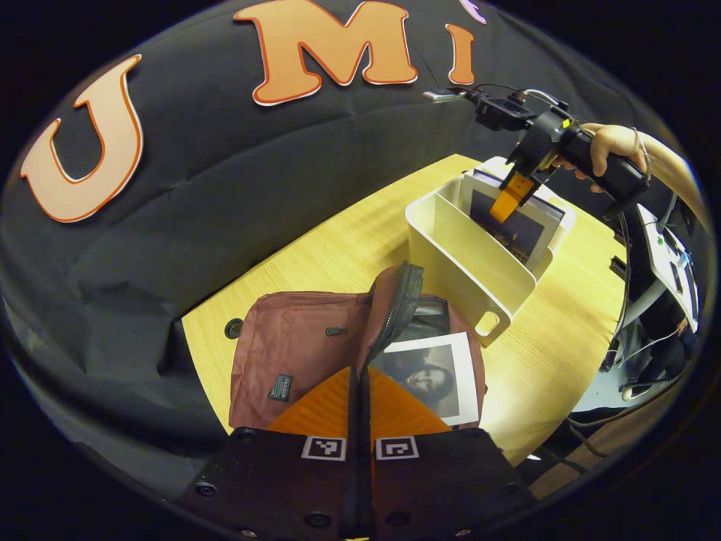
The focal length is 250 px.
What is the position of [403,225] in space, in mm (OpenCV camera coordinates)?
(105, -126, 568)

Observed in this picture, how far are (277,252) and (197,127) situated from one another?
0.386 m

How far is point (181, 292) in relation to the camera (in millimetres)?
404

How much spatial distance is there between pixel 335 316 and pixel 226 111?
0.376m

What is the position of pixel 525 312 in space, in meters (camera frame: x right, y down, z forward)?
(0.314, 0.089, 0.372)

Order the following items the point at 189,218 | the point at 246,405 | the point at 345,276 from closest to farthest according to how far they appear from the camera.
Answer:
the point at 246,405 < the point at 189,218 < the point at 345,276

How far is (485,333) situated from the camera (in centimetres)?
33.3

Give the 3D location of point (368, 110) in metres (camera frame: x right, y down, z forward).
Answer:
(0.020, -0.366, 0.385)

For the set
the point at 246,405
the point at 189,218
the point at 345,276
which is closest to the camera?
the point at 246,405

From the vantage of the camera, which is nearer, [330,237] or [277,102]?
[277,102]

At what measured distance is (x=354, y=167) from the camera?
49.9 centimetres

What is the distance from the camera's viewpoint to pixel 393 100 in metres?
0.394

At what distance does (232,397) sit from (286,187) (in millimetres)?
412

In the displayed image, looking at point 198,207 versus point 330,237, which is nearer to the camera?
point 198,207

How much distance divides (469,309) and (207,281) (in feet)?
1.660

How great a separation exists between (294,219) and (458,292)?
371 mm

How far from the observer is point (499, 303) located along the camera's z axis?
0.265 metres

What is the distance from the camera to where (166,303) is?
0.390m

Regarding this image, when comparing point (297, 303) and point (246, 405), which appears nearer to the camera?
point (246, 405)

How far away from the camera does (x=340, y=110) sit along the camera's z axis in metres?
0.348

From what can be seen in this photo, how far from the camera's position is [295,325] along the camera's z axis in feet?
1.056

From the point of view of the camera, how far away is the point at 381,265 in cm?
50.0

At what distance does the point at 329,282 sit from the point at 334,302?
0.486 ft
